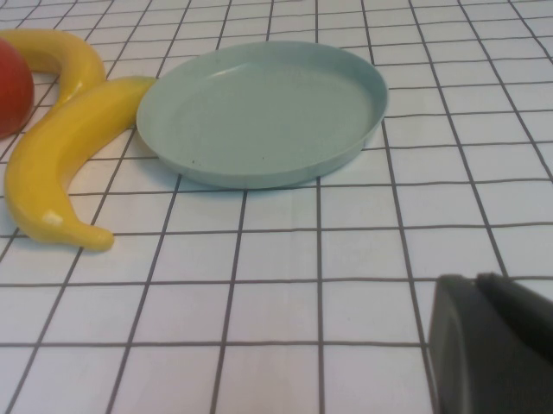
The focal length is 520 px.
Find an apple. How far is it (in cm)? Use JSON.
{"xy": [15, 78], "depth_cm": 39.5}
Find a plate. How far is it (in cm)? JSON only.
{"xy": [268, 114], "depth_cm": 40.5}
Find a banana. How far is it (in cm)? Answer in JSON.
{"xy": [50, 153], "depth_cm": 33.3}
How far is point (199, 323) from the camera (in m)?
0.270
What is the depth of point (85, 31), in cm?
55.7
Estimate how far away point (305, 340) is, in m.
0.258
